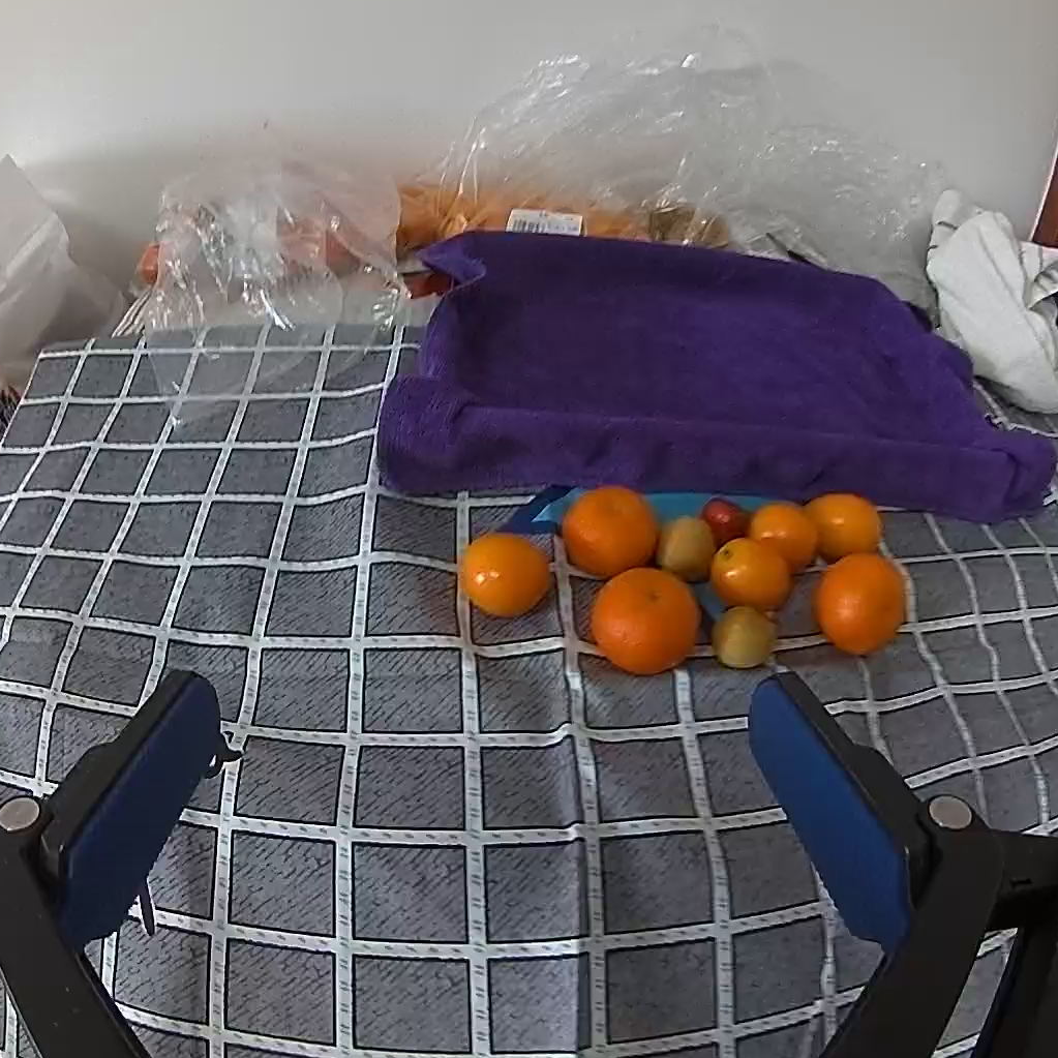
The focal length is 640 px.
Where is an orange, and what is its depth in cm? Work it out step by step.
Pixel: (642, 616)
Edges: (589, 613), (698, 630)
Size in the image = sqrt((698 - 589)**2 + (630 - 613)**2) = 110 px
Physical size ~ 4.1 cm
Distance from the camera = focal length * physical size / size in the image = 640 * 4.1 / 110 = 23.9 cm
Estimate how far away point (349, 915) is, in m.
0.168
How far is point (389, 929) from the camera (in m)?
0.166
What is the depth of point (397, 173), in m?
0.501
